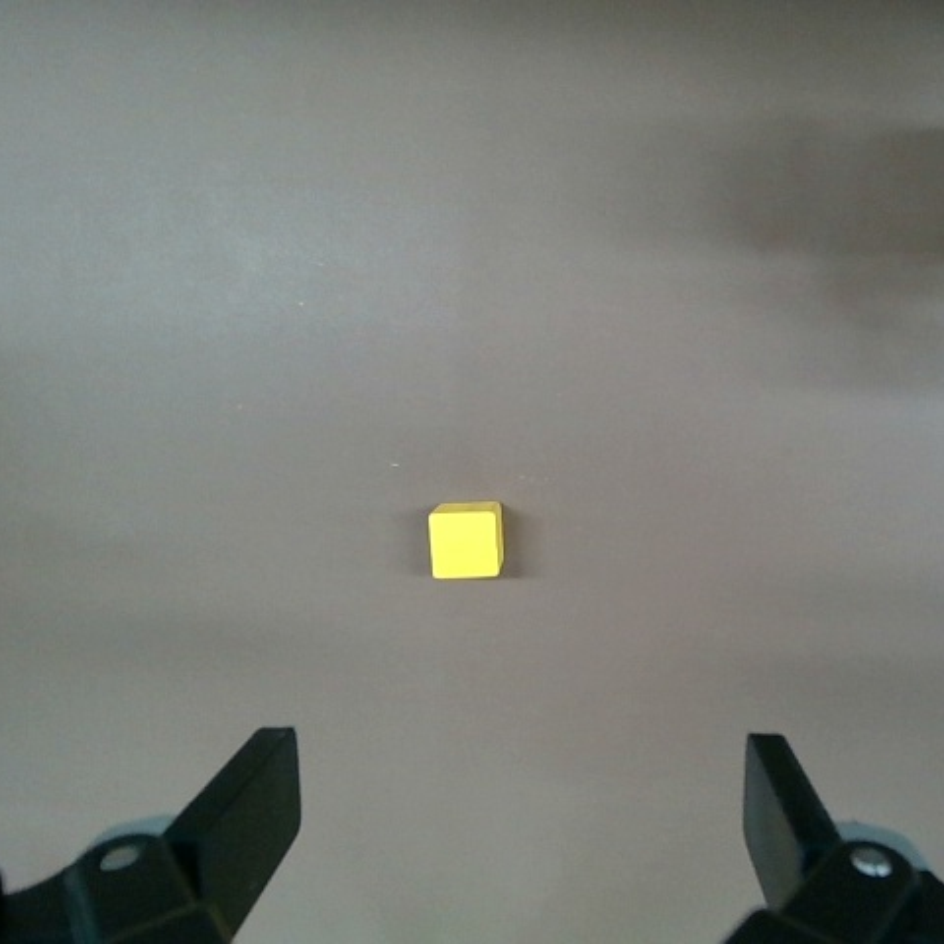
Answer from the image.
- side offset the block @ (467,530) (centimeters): left by 6.7
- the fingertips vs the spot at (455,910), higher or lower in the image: higher
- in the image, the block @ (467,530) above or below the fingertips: above
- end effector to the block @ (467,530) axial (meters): 0.391
